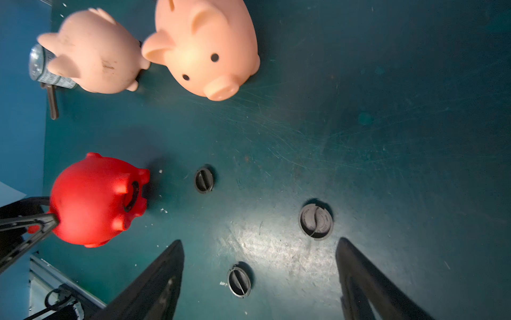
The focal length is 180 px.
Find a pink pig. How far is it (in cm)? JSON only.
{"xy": [203, 41], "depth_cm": 15.8}
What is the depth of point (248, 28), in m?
0.178
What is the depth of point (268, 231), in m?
0.223
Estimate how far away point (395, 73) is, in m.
0.175
